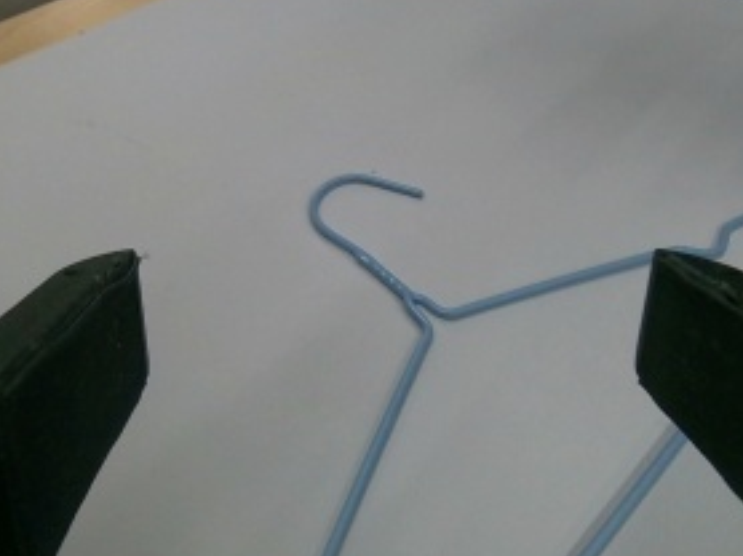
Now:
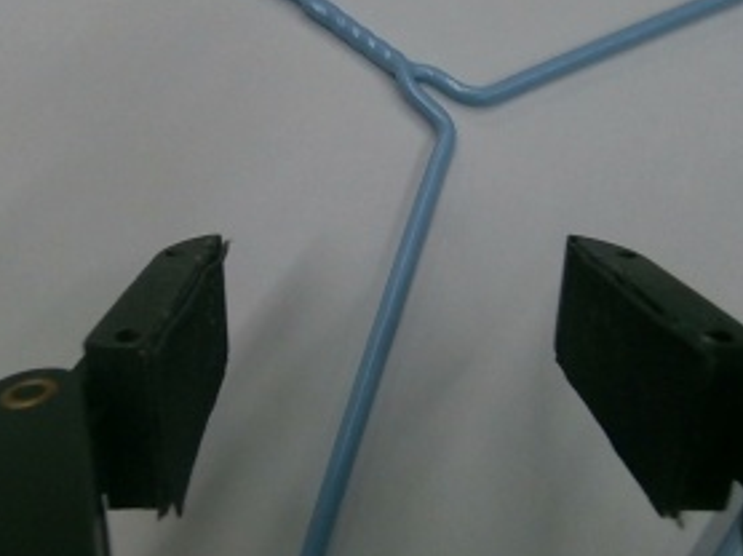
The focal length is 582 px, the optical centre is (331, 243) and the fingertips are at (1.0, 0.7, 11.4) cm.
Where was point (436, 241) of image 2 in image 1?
[416, 389]
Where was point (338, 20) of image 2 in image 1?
[374, 266]
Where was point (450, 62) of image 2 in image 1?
[435, 293]
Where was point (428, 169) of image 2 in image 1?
[415, 350]
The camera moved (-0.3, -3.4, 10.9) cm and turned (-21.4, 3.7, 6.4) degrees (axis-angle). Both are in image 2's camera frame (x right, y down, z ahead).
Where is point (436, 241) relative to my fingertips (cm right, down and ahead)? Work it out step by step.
In image 1: (416, 389)
Lens distortion: small
Without the rotation = (416, 389) rotated by (21.4, -3.7, -6.4) degrees = (380, 160)
Disparity in y = 160 - 241 = -81 px
Pixels from centre = 160 - 243 = -83 px
Depth = (focal length * move down - pixels from centre * move ahead) / disparity = (582 * (-3.4) - (-83) * 10.9) / (-81) = (-1978.8 - (-904.7)) / (-81) = -1074.1 / (-81) = 13.3 cm
Right of the camera = (x - centre x) * depth / focal length = (436 - 331) * 13.3 / 582 = 2.4 cm
Down from the camera = (y - centre y) * depth / focal length = (241 - 243) * 13.3 / 582 = 0.0 cm
Offset = (right, down, depth) - fingertips = (2.4, 0.0, 13.3) - (1.0, 0.7, 11.4) = (1.4, -0.7, 1.9) cm
Would closing now pinch that exact spot? no
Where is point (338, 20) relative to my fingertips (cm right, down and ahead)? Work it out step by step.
In image 1: (374, 266)
Lens distortion: small, but the shift is too small to rely on once the turn is undone
Depth by eye ≈ 14.8 cm
Right of the camera = (x - centre x) * depth / focal length = (338 - 331) * 14.8 / 582 = 0.2 cm
Down from the camera = (y - centre y) * depth / focal length = (20 - 243) * 14.8 / 582 = -5.7 cm
Offset = (right, down, depth) - fingertips = (0.2, -5.7, 14.8) - (1.0, 0.7, 11.4) = (-0.8, -6.4, 3.4) cm
Would closing now pinch that exact spot? no
